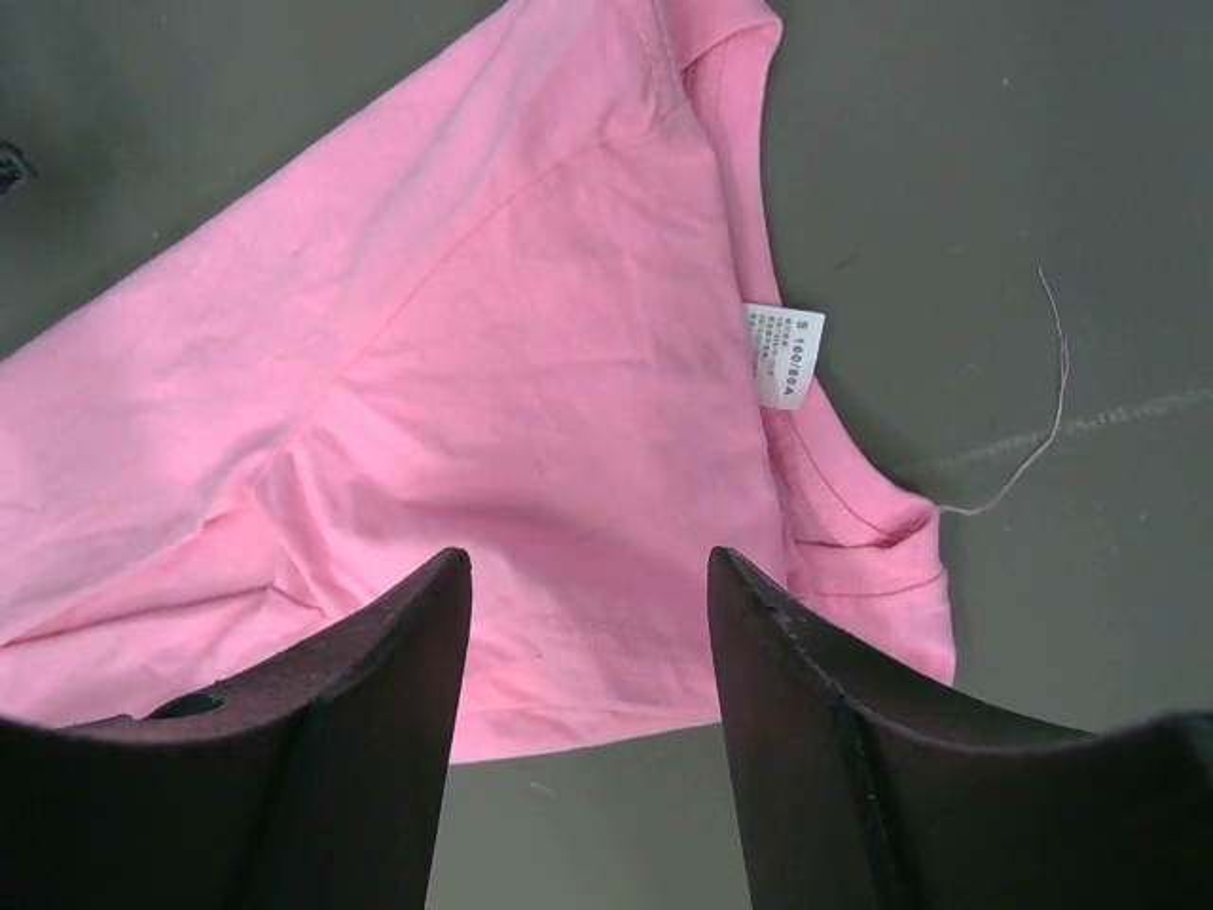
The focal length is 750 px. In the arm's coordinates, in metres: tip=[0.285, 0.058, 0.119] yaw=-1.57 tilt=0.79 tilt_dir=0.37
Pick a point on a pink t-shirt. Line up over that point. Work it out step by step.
Pink t-shirt: pixel (493, 361)
Going straight down, the gripper lands at: (689, 485)
Gap right in the picture ≈ -0.069 m
Gap up in the picture ≈ 0.038 m
Picture right, in the arm's axes = (cos(yaw), sin(yaw)) = (cos(-1.57), sin(-1.57)) = (0.001, -1.000)
Picture up, in the arm's axes = (-sin(yaw), cos(yaw)) = (1.000, 0.001)
Move = gap right × picture right + gap up × picture up = -0.069 × (0.001, -1.000) + 0.038 × (1.000, 0.001) = (0.038, 0.069) m
Goal = tip + move = (0.285, 0.058) + (0.038, 0.069) = (0.323, 0.127) m
Distance to move = √(0.038² + 0.069²) = 0.079 m
Already lined up (within 0.02 m)? 0.079 ≥ 0.02, so no
